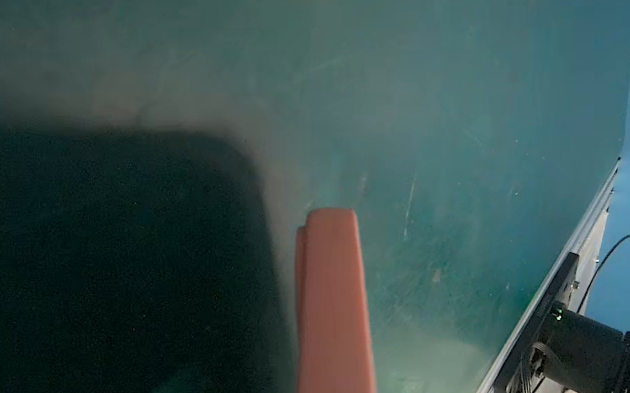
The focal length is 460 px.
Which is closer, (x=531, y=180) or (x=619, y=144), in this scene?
(x=531, y=180)

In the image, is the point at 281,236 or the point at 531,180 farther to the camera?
the point at 531,180

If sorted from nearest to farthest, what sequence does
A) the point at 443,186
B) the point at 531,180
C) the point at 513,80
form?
the point at 443,186, the point at 513,80, the point at 531,180

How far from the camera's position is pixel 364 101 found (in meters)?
0.12

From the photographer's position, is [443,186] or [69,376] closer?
[69,376]

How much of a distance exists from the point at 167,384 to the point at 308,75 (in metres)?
0.07

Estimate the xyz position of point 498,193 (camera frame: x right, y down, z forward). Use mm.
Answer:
(96, -1, 232)

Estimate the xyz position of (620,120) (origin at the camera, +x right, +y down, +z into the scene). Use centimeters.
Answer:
(35.8, -8.3, 50.6)

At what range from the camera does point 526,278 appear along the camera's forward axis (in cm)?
35.0

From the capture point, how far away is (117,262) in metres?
0.08

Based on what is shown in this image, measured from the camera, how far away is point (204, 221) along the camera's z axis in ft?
0.30

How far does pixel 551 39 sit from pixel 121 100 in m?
0.23

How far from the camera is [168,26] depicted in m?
0.07

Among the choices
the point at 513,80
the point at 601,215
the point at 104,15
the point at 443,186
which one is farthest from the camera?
the point at 601,215

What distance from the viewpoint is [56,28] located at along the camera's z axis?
62mm

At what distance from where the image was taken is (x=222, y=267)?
10.0cm

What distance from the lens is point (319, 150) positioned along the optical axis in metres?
0.11

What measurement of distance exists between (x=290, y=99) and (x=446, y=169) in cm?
9.4

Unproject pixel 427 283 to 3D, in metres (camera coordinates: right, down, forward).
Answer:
(0.048, 0.033, 0.192)

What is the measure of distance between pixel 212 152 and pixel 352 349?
0.04 meters

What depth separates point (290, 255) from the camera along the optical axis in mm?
115

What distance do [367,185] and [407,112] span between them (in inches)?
0.98
